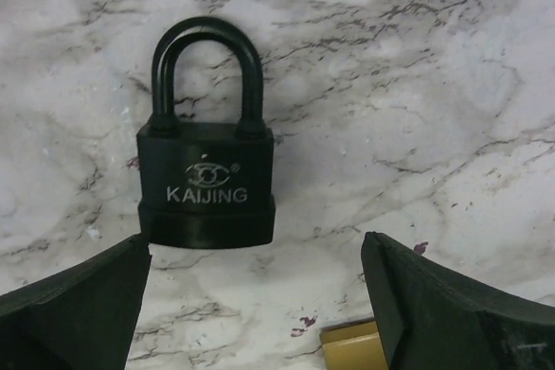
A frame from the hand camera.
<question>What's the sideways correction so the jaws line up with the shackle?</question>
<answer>Left by 1.4 cm.</answer>
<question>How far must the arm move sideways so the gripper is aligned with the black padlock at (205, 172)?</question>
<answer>Left by 1.9 cm.</answer>
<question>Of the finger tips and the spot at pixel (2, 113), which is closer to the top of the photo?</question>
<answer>The spot at pixel (2, 113).</answer>
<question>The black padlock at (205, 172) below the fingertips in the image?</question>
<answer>No.</answer>
